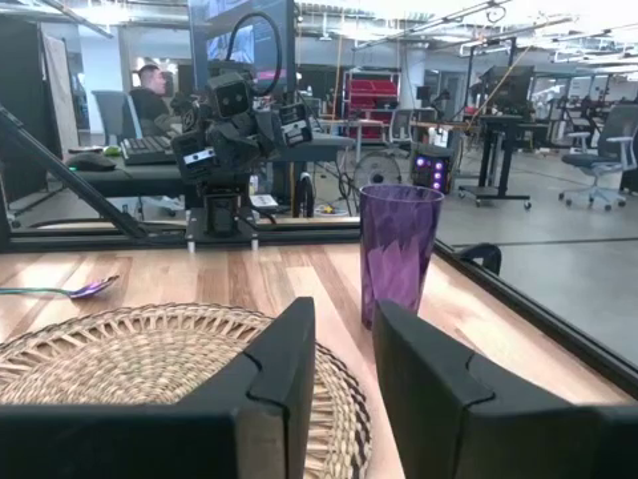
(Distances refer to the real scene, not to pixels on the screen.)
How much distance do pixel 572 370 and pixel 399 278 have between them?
188mm

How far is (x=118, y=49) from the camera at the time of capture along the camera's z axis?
504.9cm

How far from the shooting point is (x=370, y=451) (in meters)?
0.312

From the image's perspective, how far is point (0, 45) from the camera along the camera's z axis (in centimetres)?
343.9

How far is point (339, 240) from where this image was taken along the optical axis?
79.2 centimetres

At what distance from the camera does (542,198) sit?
16.275 ft

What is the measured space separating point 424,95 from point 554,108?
1.695 m

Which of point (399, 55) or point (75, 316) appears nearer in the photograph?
point (75, 316)

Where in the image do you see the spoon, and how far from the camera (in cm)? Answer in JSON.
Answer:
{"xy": [44, 289], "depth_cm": 55.6}

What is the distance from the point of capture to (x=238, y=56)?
1.144m

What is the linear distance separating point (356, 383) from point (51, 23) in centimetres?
608.8

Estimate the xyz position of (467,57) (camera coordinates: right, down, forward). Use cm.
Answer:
(190.5, -233.7, 559.1)

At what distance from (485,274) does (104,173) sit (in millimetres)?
878

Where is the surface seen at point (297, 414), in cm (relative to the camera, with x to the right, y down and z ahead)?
(-0.4, 2.8, 6.8)

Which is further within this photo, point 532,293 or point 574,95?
point 574,95

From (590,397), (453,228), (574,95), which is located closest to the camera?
(590,397)

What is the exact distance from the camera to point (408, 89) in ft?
18.485

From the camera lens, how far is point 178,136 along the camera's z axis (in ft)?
1.766
